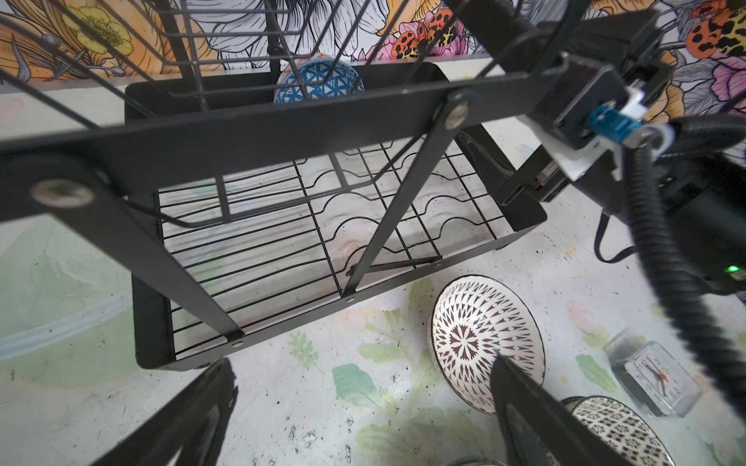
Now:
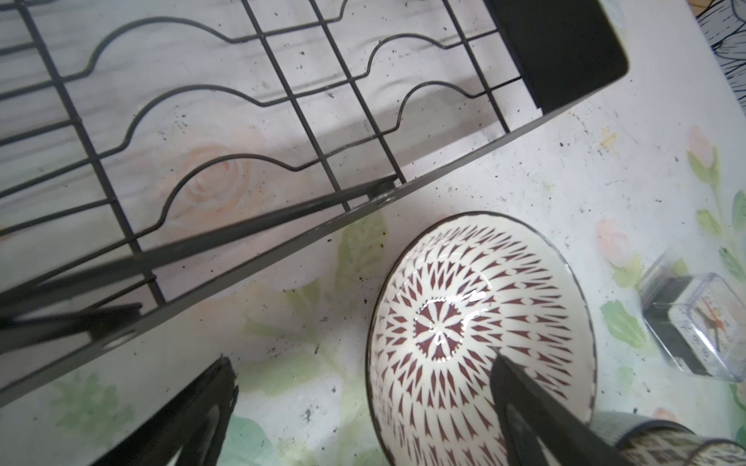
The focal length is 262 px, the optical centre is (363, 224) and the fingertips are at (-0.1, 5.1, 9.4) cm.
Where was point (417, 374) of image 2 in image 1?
[452, 362]
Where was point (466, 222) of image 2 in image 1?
[473, 279]
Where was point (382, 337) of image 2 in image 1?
[433, 338]
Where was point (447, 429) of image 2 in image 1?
[469, 390]
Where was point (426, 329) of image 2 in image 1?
[456, 341]
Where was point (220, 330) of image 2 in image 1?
[355, 325]
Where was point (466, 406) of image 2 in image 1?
[480, 384]
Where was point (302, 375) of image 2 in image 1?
[391, 356]
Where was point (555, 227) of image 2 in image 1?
[536, 300]
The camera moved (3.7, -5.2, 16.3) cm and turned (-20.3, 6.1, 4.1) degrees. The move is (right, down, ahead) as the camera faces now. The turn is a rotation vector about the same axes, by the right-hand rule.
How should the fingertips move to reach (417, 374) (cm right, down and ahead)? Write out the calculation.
In image 1: (452, 362)
Lens distortion: small
Without the rotation = (452, 362) rotated by (20.3, -6.1, -4.1) degrees = (419, 251)
Parallax in y = 251 - 374 = -123 px
Pixels from centre = 251 - 224 = 27 px
Depth = (focal length * move down - pixels from centre * move ahead) / parallax = (262 * (-5.2) - 27 * 16.3) / (-123) = (-1362.4 - 440.1) / (-123) = -1802.5 / (-123) = 14.7 cm
Right of the camera ~ 3.0 cm
Down from the camera ~ 7.9 cm
Offset = (right, down, depth) - fingertips = (3.0, 7.9, 14.7) - (-0.1, 5.1, 9.4) = (3.1, 2.8, 5.3) cm
Would the fingertips close on that exact spot? no
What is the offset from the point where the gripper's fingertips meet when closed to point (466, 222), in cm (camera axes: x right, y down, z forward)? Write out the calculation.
In image 1: (473, 279)
Lens distortion: small, but non-square pixels can throw off triangulation
Depth by eye ~ 12.1 cm
Right of the camera = (x - centre x) * depth / focal length = (466 - 363) * 12.1 / 262 = 4.8 cm
Down from the camera = (y - centre y) * depth / focal length = (222 - 224) * 12.1 / 262 = -0.1 cm
Offset = (right, down, depth) - fingertips = (4.8, -0.1, 12.1) - (-0.1, 5.1, 9.4) = (4.9, -5.2, 2.7) cm
Would the fingertips close on that exact spot? no
